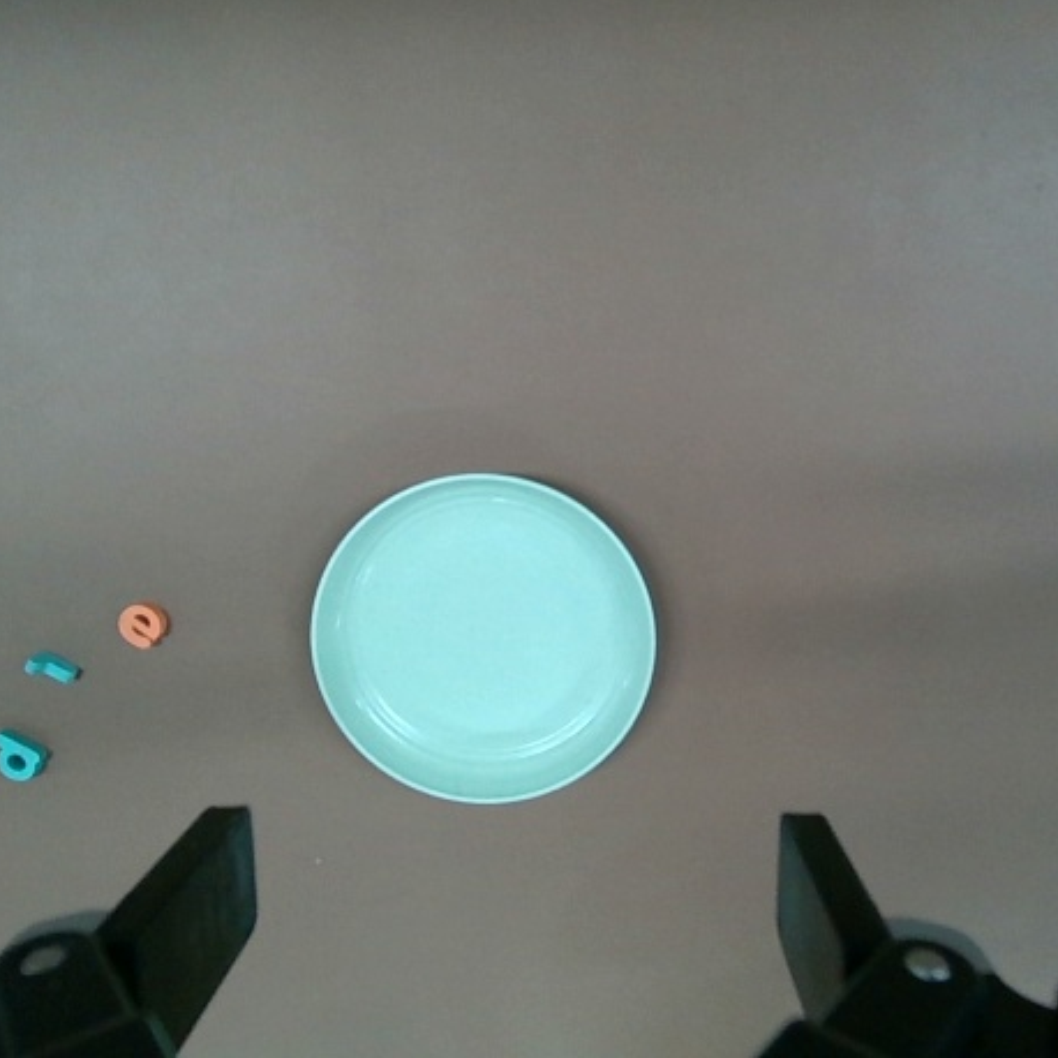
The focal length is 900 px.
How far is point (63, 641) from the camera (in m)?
0.543
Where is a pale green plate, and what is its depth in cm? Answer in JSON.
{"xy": [483, 638], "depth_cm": 53.5}
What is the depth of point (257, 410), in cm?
51.6
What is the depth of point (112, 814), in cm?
56.5
